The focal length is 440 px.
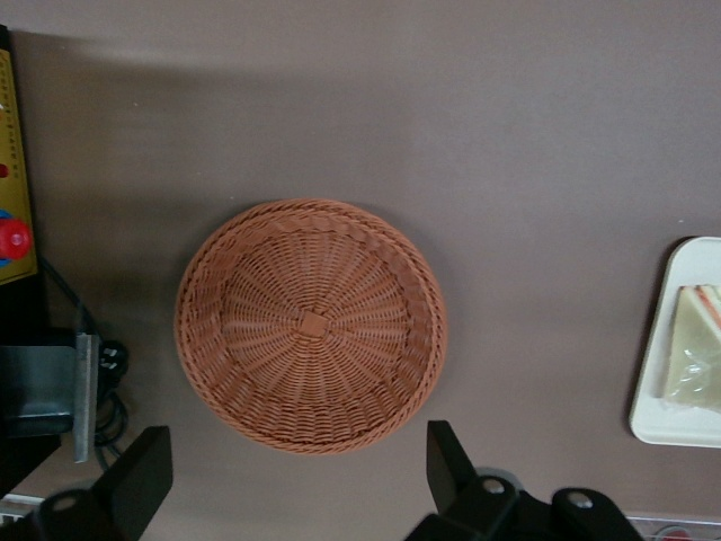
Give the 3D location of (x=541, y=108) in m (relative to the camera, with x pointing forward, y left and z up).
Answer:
(0.463, -0.189, 0.178)

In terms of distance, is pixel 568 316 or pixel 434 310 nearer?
pixel 434 310

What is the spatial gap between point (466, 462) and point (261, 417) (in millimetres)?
442

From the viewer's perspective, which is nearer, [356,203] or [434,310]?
[434,310]

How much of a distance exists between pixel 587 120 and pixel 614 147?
0.043m

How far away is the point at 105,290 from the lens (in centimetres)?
51.5

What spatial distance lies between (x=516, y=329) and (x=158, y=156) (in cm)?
45.6

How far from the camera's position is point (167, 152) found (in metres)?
0.476

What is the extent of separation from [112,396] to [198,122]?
1.136 feet

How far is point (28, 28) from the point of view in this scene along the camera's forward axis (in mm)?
448

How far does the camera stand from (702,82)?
45.6cm

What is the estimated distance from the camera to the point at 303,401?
0.533m

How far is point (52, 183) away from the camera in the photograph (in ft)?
1.591

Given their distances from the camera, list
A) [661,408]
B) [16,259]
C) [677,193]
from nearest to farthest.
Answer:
1. [16,259]
2. [677,193]
3. [661,408]

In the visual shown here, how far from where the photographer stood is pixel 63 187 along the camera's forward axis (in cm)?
48.6

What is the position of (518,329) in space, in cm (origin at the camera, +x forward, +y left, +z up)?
(52.4, -18.6, -6.4)

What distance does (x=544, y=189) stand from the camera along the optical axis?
483 mm
